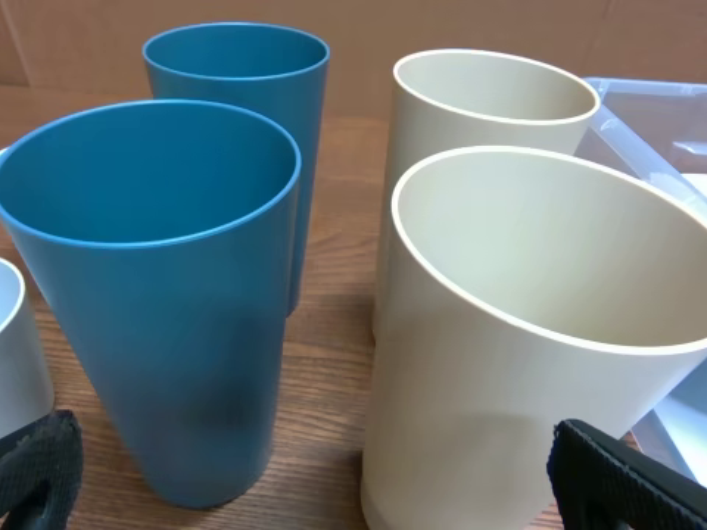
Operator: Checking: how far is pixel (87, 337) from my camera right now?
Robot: 5.2in
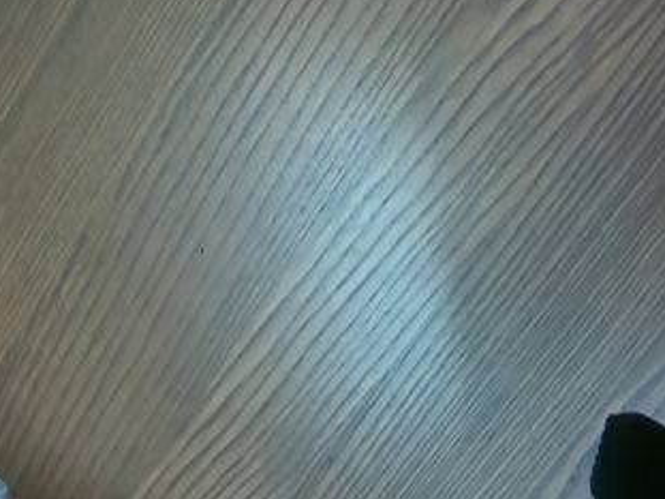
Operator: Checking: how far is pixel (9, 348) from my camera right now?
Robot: 16.7in
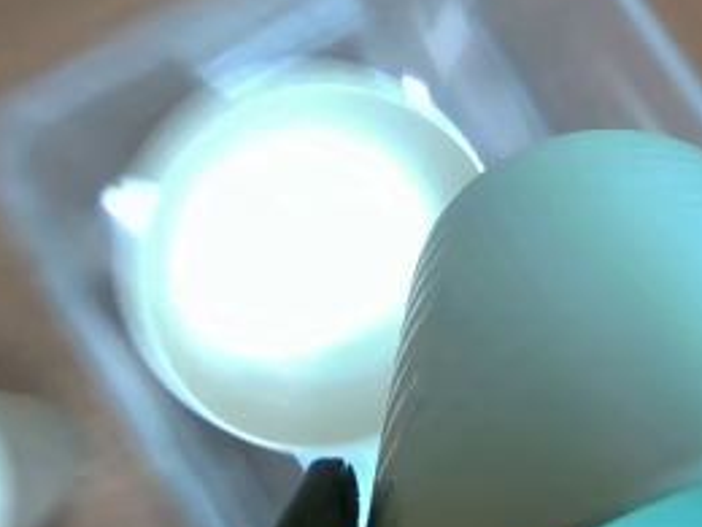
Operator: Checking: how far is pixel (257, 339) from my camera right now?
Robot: 17.4in
